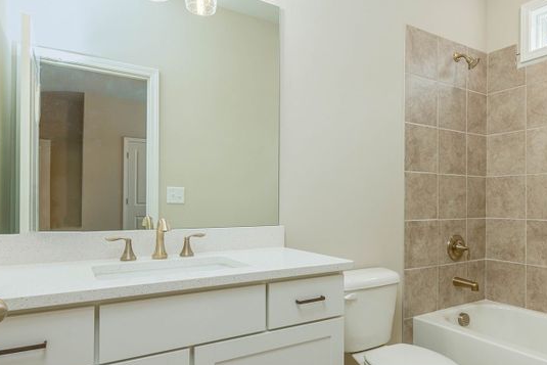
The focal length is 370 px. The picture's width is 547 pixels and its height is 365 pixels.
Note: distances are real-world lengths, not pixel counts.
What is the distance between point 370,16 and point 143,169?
5.07 feet

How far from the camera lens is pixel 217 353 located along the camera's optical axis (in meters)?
1.01

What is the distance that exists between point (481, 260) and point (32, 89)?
9.28 feet

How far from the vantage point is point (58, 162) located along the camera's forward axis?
1.29 meters

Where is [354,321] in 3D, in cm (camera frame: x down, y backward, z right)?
(66, -171, 38)

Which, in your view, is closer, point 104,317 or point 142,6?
point 104,317

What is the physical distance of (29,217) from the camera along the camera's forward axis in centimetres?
123

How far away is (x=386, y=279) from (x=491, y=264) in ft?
4.16

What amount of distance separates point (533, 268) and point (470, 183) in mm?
654

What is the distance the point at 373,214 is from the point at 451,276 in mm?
809

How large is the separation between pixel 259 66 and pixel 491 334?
2.25 m

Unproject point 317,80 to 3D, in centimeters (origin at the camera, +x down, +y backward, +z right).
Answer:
(-51, -194, 22)

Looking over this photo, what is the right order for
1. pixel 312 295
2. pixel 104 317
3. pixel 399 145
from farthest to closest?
1. pixel 399 145
2. pixel 312 295
3. pixel 104 317

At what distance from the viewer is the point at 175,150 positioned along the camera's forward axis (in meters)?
1.53

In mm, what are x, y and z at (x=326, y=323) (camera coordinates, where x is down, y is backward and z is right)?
(487, -1246, 179)

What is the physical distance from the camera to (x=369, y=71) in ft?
7.03

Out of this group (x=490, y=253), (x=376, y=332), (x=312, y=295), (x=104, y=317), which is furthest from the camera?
(x=490, y=253)

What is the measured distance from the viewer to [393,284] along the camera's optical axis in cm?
186

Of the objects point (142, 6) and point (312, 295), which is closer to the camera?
point (312, 295)

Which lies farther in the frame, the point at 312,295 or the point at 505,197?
the point at 505,197

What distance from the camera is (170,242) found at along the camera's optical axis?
1.47m

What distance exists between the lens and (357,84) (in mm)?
2090

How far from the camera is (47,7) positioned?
1290mm
